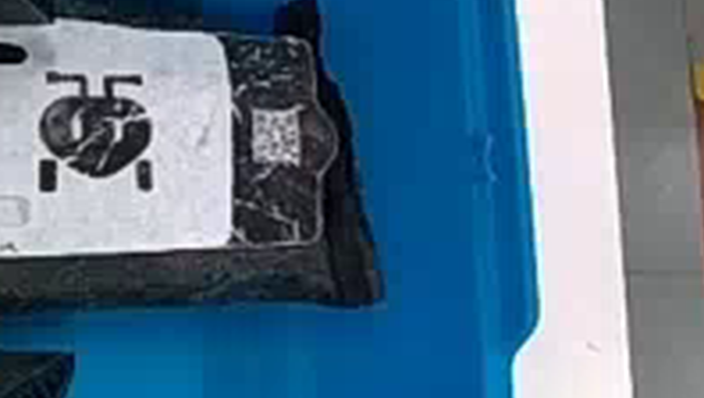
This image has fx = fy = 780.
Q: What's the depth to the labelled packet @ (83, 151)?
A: Roughly 17.6 cm
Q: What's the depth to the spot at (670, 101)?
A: Roughly 207.2 cm
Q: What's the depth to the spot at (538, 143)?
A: Roughly 35.4 cm
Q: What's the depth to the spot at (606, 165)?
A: Roughly 39.0 cm
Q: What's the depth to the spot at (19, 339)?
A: Roughly 20.0 cm
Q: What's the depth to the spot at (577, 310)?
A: Roughly 36.3 cm
